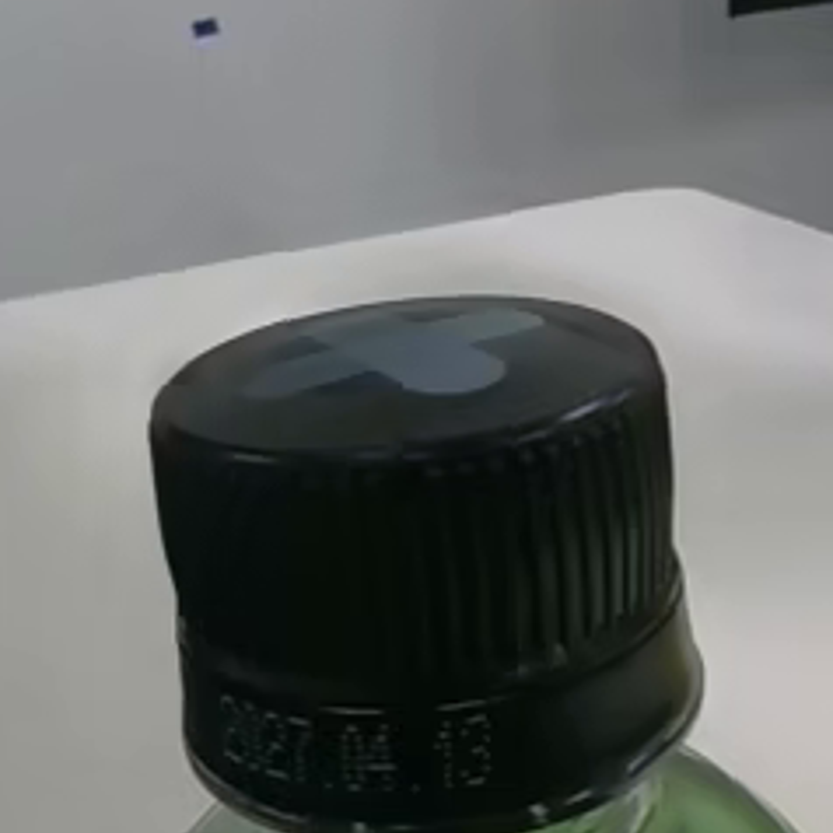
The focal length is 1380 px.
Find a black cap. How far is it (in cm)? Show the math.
Pixel: (411, 565)
Opposite edges: (180, 602), (670, 542)
Apparent size = √((670 − 180)² + (602 − 542)²) = 494 px
True size ≈ 2.7 cm
Distance = focal length × true size ÷ apparent size = 1380 × 2.7 ÷ 494 = 7.5 cm
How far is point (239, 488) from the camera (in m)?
0.07
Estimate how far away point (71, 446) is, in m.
0.70
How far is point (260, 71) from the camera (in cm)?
175.6
